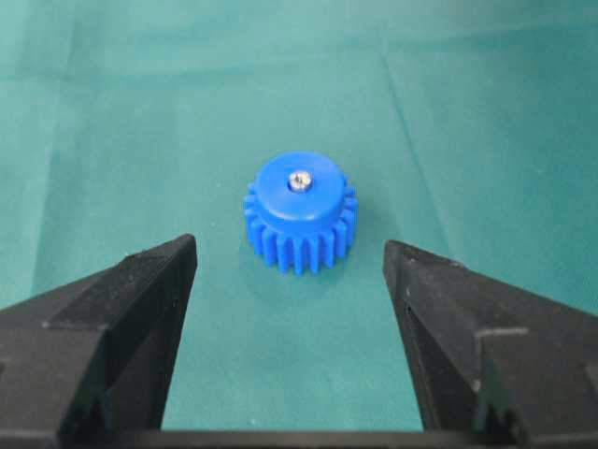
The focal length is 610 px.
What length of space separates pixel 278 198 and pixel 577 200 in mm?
191

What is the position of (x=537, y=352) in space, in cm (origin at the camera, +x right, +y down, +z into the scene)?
(3.5, 1.7, 8.8)

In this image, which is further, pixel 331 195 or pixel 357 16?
pixel 357 16

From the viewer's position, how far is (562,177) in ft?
1.271

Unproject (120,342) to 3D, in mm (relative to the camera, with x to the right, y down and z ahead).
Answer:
(-30, 18, 102)

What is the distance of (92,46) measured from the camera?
1.552 feet

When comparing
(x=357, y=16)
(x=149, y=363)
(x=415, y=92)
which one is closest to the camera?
(x=149, y=363)

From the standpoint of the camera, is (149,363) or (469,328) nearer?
(469,328)

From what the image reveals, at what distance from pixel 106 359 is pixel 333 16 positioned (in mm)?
441

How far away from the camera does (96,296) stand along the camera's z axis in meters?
0.105

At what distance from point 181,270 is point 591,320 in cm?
8.7

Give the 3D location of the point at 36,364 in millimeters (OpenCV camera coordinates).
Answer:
(-34, 17, 81)

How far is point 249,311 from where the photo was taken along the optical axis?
1.105ft

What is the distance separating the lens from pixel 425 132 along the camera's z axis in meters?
0.412

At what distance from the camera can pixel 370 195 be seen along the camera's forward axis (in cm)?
38.2

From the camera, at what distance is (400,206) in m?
0.377

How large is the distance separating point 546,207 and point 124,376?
32.0 cm

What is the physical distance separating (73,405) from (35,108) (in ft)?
1.318

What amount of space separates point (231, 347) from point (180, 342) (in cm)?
2.7

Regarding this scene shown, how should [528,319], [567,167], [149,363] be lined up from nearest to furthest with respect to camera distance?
[528,319] → [149,363] → [567,167]

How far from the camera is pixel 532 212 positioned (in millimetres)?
372

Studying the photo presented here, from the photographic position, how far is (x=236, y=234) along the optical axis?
1.205ft

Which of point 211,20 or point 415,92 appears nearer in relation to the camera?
point 415,92
